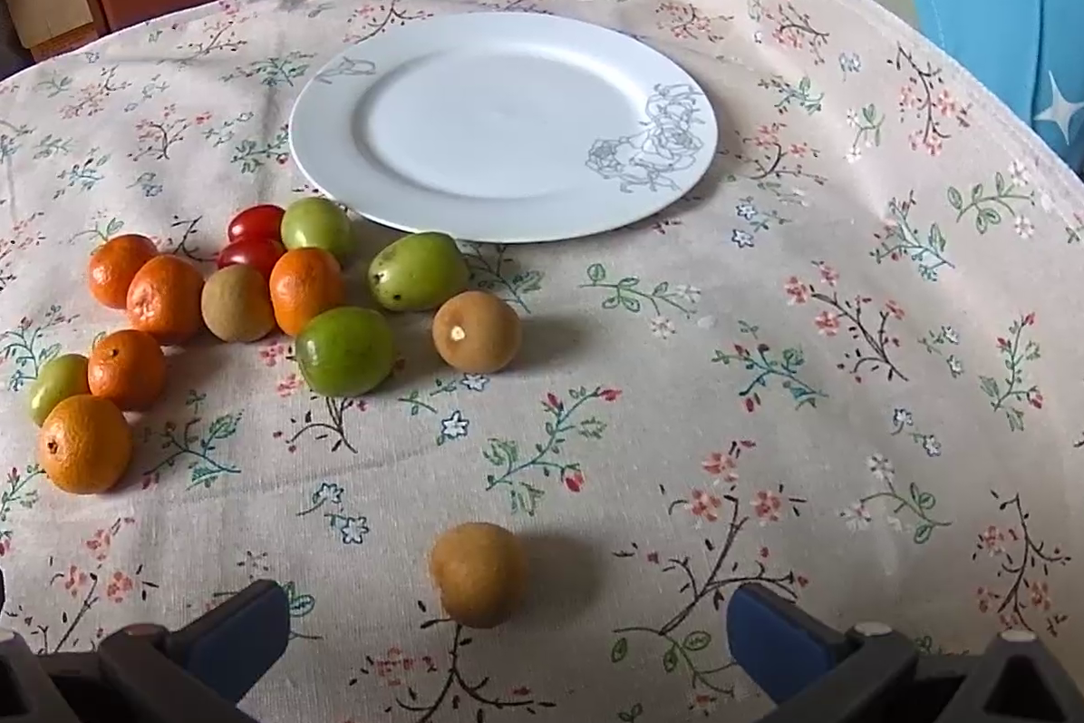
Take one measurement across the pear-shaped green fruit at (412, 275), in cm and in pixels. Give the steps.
Actual size ≈ 3.4 cm
Edge pixels: (373, 295), (460, 252)
Size in pixels = √((460 − 373)² + (295 − 252)²) = 97 px
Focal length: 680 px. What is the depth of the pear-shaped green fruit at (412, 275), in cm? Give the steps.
Depth = focal length × actual size ÷ size in pixels = 680 × 3.4 ÷ 97 = 23.8 cm
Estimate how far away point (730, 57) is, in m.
0.353
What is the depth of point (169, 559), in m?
0.188
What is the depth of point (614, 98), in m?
0.315
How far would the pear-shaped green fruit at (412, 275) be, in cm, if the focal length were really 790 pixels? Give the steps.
Depth = focal length × actual size ÷ size in pixels = 790 × 3.4 ÷ 97 = 27.7 cm
